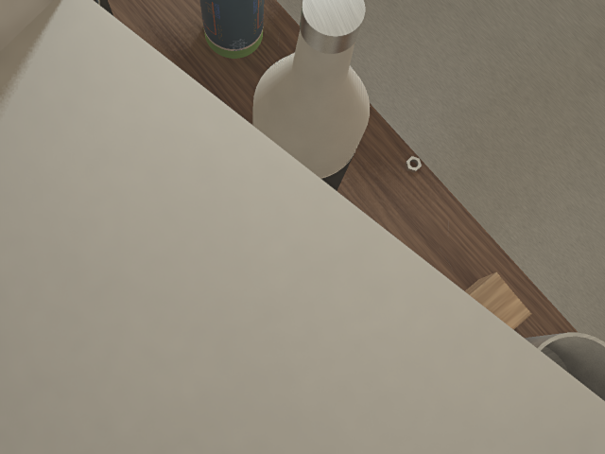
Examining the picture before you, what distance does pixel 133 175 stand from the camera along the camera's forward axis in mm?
283

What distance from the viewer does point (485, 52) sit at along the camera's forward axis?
1531 millimetres

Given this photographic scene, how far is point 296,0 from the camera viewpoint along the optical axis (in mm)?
1523

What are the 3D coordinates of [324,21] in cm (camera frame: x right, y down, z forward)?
(1.0, -9.6, 29.9)

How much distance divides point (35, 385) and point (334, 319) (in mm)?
126

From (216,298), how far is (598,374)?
0.385 m

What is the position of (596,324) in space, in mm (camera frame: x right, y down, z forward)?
(649, 216, 1404)

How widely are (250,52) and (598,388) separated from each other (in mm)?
432

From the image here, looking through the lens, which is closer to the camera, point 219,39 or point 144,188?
point 144,188

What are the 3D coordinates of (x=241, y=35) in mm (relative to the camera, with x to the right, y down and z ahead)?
(-55, -174, 578)

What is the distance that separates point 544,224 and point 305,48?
1.253 meters

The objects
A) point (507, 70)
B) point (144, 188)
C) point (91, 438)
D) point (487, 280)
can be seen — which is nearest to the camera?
point (91, 438)

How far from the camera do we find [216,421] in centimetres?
26.2

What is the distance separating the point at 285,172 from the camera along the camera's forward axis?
0.946 ft

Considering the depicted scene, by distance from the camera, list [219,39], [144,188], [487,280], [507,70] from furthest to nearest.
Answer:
1. [507,70]
2. [219,39]
3. [487,280]
4. [144,188]

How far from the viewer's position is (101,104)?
28.9 cm

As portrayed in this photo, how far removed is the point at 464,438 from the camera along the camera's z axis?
26.9cm

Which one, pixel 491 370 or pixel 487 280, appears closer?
pixel 491 370

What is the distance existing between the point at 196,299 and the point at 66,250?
5.9 centimetres

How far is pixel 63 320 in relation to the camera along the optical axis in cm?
26.7

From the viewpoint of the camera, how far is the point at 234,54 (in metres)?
0.610

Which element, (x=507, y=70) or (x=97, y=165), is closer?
(x=97, y=165)

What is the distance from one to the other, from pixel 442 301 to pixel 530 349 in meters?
0.044
